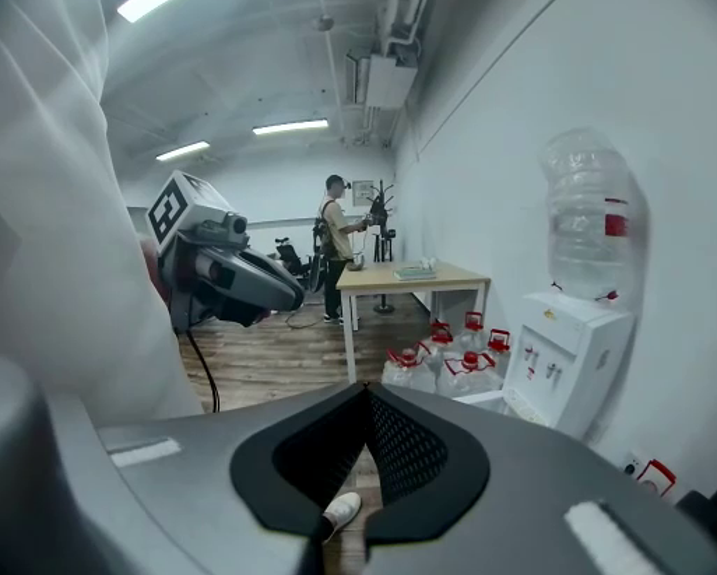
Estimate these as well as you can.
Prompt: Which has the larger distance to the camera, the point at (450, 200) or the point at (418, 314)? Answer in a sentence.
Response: The point at (418, 314) lies farther out.

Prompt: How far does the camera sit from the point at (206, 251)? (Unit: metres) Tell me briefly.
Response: Depth: 0.17m.

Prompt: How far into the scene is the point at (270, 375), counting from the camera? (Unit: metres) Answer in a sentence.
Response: The depth is 1.59m.

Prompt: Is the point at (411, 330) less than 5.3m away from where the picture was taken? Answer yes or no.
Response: yes

